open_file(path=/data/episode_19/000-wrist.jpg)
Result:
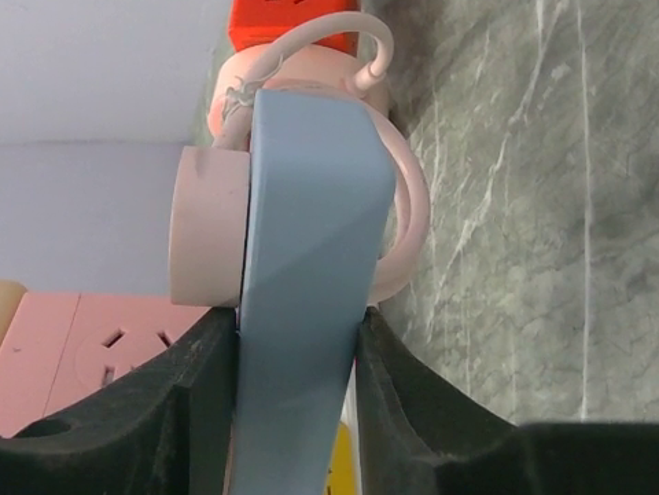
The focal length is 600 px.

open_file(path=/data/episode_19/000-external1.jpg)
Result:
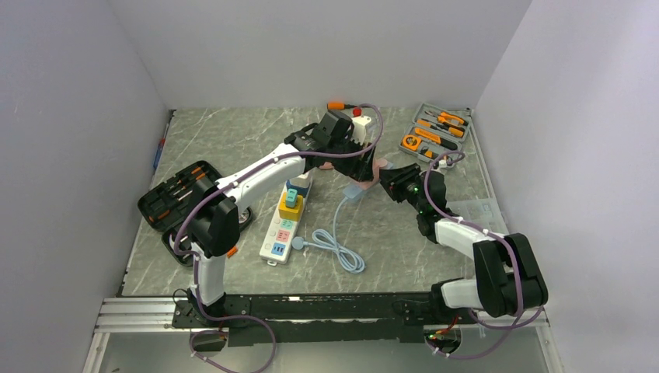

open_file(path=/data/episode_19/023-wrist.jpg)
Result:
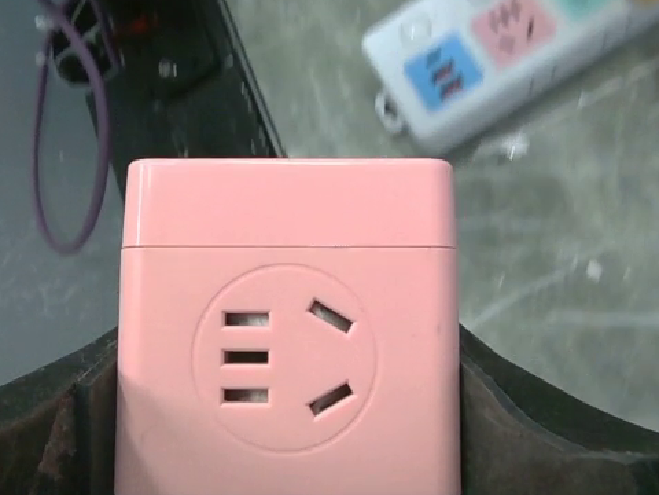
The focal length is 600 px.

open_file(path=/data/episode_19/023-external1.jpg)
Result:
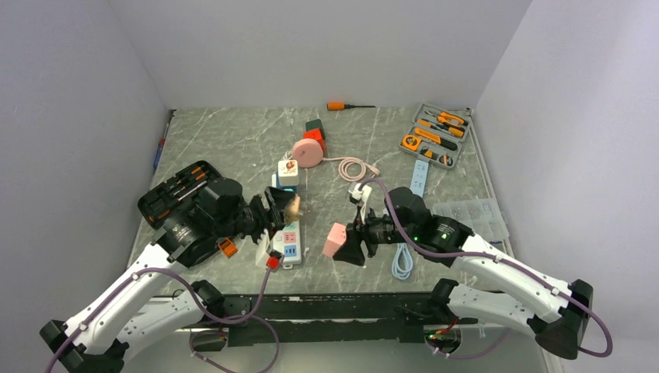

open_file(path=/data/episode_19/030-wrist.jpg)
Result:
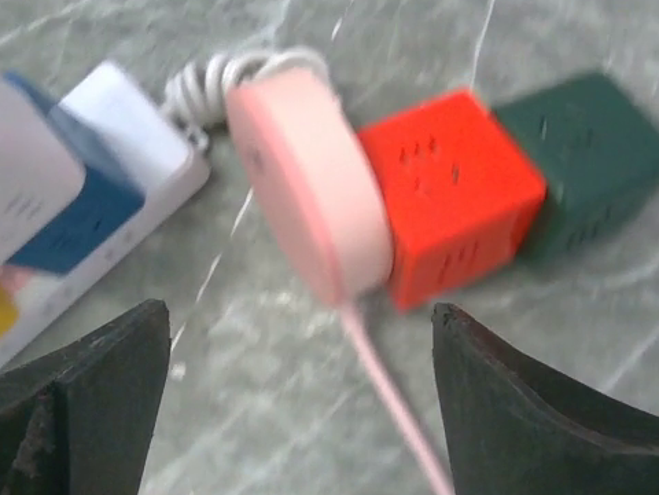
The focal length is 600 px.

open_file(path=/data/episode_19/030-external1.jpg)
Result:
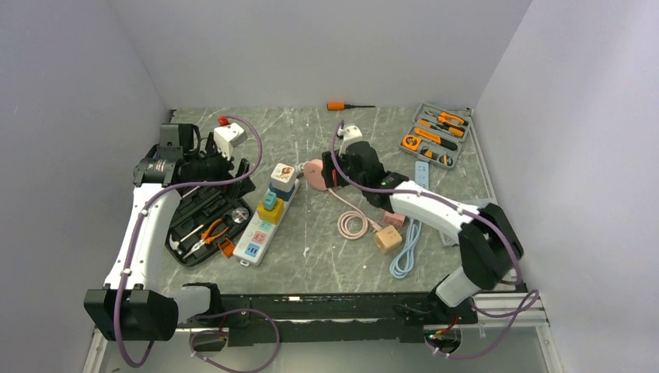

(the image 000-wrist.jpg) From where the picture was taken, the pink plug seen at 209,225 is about 12.2 centimeters away.
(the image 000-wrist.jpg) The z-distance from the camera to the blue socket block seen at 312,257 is 11.7 centimeters.
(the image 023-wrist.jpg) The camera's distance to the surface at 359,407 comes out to 9.7 centimeters.
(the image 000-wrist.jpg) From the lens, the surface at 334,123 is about 11.8 centimeters away.
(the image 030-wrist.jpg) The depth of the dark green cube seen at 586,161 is 22.8 centimeters.
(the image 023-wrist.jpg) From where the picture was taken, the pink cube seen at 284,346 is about 9.6 centimeters away.
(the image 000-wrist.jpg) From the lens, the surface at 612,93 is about 20.8 centimeters away.
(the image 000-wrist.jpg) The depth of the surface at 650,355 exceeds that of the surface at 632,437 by 17.1 centimeters.
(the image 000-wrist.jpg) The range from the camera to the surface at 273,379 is 13.4 centimeters.
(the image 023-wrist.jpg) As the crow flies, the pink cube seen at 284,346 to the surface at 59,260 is 40.4 centimeters.
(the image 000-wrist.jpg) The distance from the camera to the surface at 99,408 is 8.1 centimeters.
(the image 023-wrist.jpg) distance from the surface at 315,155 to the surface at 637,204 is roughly 18.8 centimeters
